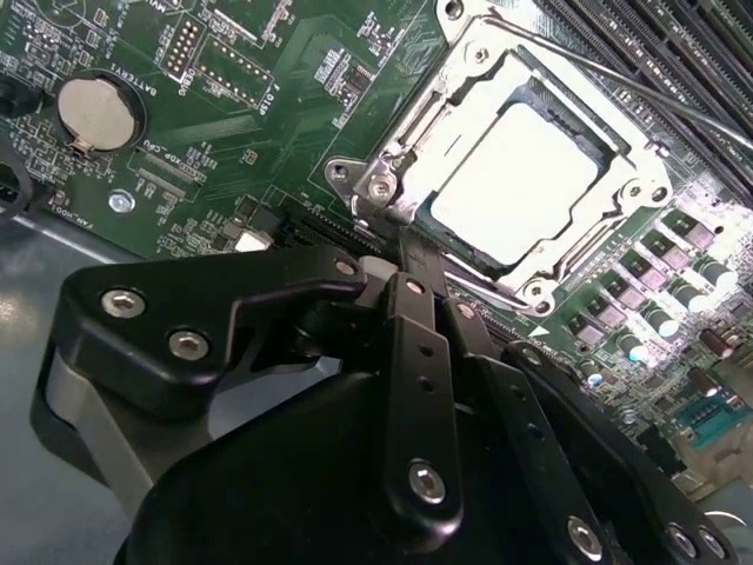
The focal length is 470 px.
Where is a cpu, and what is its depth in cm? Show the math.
Pixel: (526, 183)
Endpoints: (471, 245), (564, 133)
Size in the image = √((564 − 471)² + (245 − 133)²) = 146 px
Real size ≈ 4.4 cm
Distance = focal length × real size / size in the image = 470 × 4.4 / 146 = 14.2 cm
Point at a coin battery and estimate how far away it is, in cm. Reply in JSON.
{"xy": [94, 112], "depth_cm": 12.9}
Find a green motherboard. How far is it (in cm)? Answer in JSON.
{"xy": [293, 71], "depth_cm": 13.3}
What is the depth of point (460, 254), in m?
0.165
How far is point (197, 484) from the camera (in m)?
0.057
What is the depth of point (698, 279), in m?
0.181
